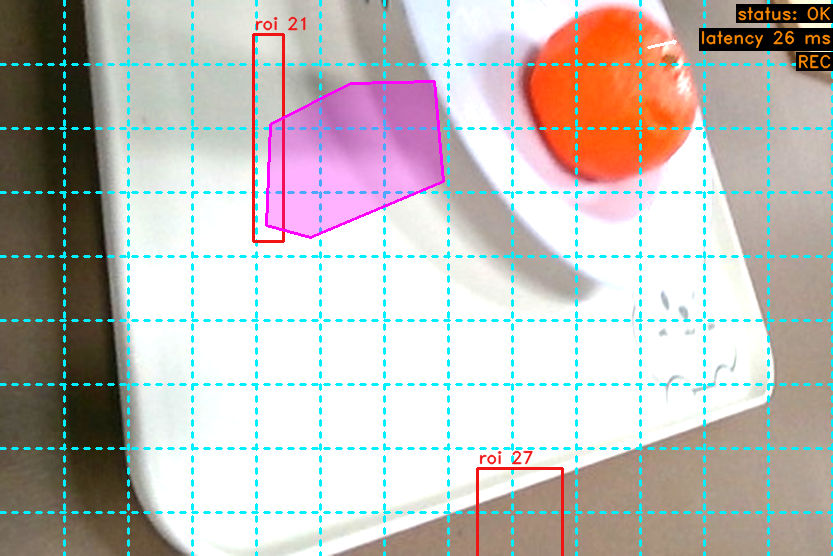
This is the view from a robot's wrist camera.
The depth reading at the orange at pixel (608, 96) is 12.7 inches.
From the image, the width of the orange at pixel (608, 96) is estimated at 2.7 inches.
